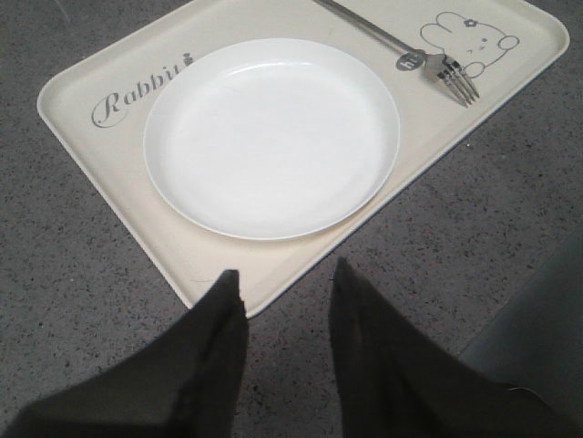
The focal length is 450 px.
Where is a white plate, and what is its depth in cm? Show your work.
Location: (271, 137)
Endpoints: (144, 139), (398, 139)
Size in the image = 398 - 144 = 254 px
True size ≈ 18.2 cm
Depth = focal length * true size / size in the image = 450 * 18.2 / 254 = 32.2 cm
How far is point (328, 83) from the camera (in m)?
0.363
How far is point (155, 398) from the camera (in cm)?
6.4
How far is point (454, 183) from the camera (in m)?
0.315
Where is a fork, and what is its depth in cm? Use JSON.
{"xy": [442, 66], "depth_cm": 35.0}
